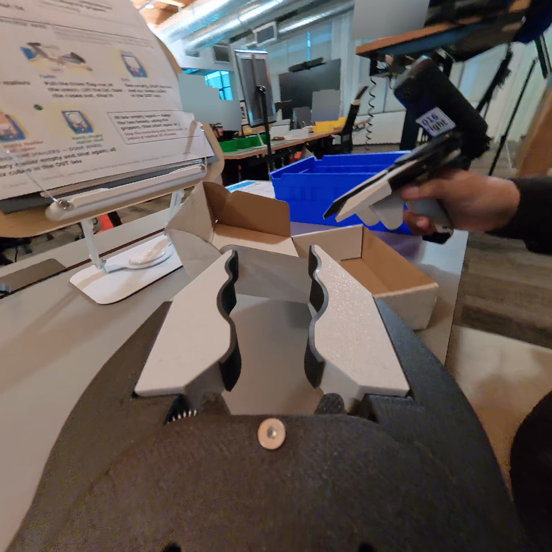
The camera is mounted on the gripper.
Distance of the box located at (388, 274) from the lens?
27.8 centimeters
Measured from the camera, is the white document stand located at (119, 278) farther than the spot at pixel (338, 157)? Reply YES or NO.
NO
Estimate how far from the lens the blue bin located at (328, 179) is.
41.5 centimeters
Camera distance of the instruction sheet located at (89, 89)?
28.4 centimeters
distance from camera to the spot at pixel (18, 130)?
23.6 centimeters
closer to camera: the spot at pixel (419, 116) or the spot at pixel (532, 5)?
the spot at pixel (419, 116)
